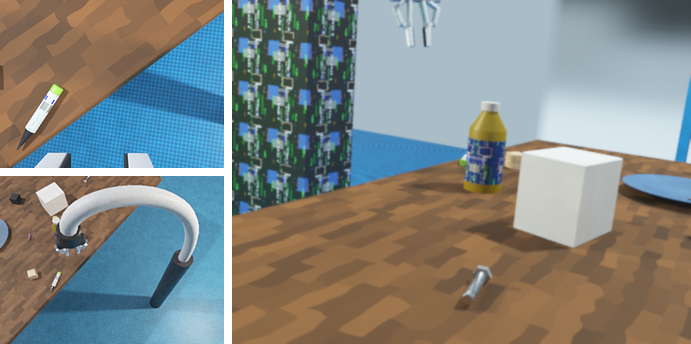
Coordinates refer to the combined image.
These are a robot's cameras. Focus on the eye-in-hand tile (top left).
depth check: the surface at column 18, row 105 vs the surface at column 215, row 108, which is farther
the surface at column 215, row 108
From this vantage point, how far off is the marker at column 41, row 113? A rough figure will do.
0.34 m
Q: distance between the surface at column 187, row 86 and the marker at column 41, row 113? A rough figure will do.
0.83 m
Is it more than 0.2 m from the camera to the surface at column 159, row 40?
yes
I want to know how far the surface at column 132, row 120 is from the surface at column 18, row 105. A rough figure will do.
0.77 m
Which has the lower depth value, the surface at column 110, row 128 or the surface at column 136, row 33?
the surface at column 136, row 33
